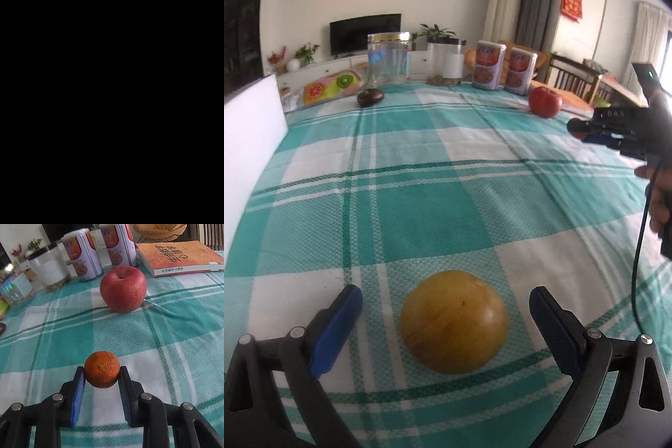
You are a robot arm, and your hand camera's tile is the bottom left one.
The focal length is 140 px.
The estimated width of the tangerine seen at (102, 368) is 0.03 m.
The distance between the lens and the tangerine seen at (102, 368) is 0.11 m.
